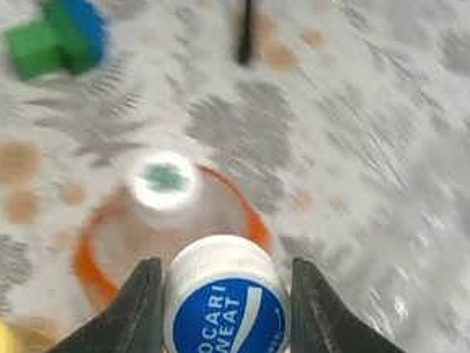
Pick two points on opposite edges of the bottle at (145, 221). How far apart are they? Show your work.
Physical span ≈ 8.5 cm
Endpoints: (76, 247), (237, 188)
Apparent span = √((237 - 76)² + (247 - 188)²) = 171 px
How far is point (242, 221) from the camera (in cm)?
31.7
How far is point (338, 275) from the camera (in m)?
0.468
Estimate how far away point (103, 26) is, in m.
0.530
